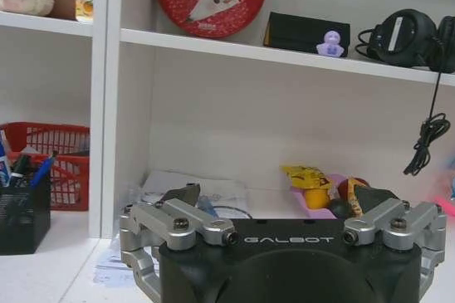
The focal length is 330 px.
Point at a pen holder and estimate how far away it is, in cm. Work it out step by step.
Location: (24, 197)
Edge pixels: (25, 176), (25, 253)
Size in pixels = 253 − 176 = 77 px
True size ≈ 11.5 cm
Distance = focal length × true size ÷ size in pixels = 330 × 11.5 ÷ 77 = 49.3 cm
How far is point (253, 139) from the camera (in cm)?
78.6
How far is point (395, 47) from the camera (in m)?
0.562
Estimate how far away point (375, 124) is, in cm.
80.6
